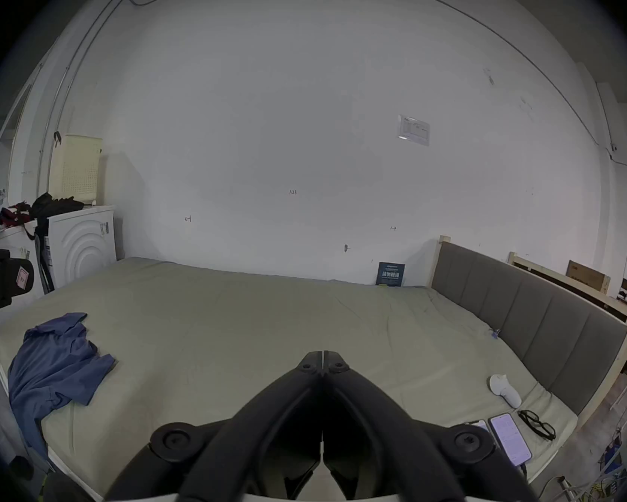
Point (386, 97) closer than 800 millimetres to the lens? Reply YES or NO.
NO
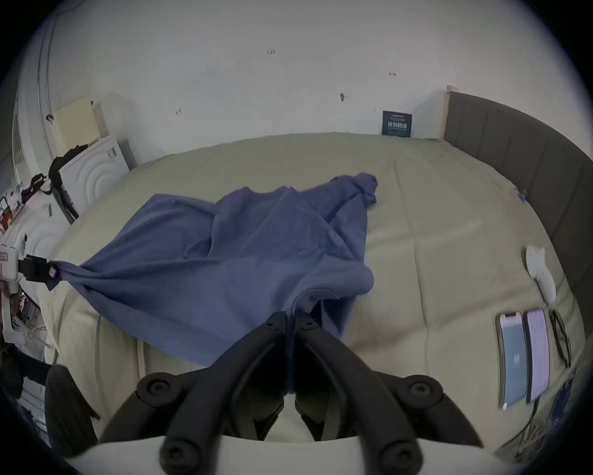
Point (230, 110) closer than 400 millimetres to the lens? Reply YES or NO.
NO
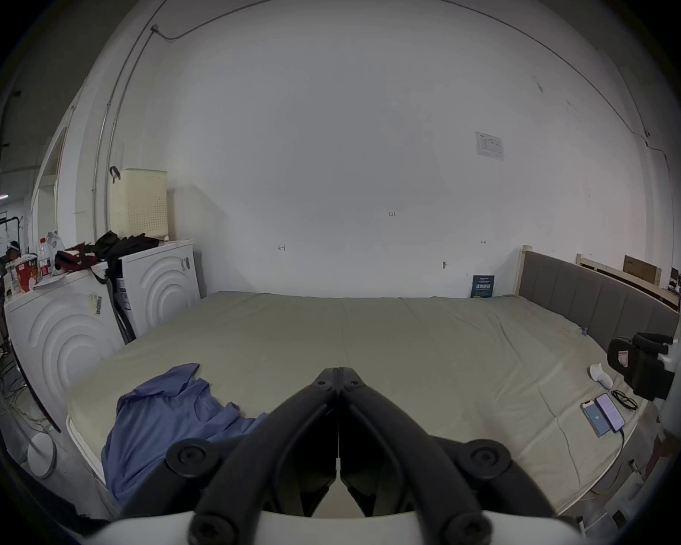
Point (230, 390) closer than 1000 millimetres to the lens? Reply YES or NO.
YES
